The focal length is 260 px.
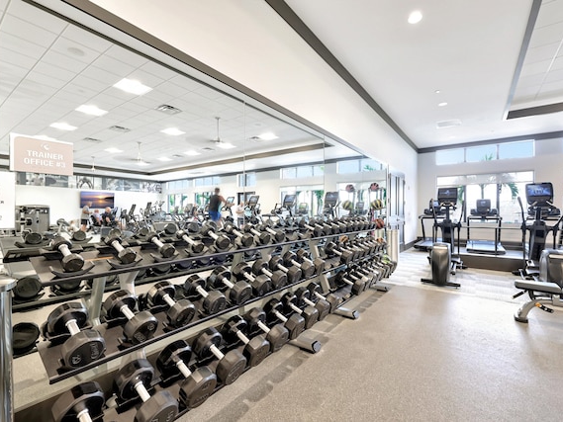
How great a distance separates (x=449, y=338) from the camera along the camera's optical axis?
274 centimetres

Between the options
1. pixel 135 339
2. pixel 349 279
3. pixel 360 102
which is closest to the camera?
pixel 135 339

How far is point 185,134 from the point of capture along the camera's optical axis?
8.61 feet

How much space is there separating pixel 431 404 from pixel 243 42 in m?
3.29

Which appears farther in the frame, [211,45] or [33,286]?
[211,45]

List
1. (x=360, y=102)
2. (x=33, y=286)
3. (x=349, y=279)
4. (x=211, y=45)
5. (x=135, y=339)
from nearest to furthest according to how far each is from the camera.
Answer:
(x=135, y=339) < (x=33, y=286) < (x=211, y=45) < (x=349, y=279) < (x=360, y=102)

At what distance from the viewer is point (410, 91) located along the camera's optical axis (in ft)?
17.0

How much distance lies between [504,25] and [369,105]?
7.97 ft

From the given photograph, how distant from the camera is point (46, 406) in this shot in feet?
5.10

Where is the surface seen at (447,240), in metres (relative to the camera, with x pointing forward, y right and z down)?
(6.15, 3.95, 0.70)

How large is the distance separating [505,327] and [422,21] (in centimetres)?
381

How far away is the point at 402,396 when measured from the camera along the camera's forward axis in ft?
6.21

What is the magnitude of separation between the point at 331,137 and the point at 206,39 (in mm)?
2294

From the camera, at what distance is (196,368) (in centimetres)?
173

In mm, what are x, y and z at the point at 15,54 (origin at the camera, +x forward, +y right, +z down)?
(1350, -1316, -775)

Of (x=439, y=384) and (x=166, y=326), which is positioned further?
(x=439, y=384)

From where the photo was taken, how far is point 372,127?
5750 millimetres

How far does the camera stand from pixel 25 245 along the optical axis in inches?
58.0

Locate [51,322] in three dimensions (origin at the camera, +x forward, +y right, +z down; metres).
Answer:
(1.40, -1.18, 0.58)

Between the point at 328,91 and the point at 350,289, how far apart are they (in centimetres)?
291

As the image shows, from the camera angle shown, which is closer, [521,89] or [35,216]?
[35,216]

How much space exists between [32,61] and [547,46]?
6.15 meters

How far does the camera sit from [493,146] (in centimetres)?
860
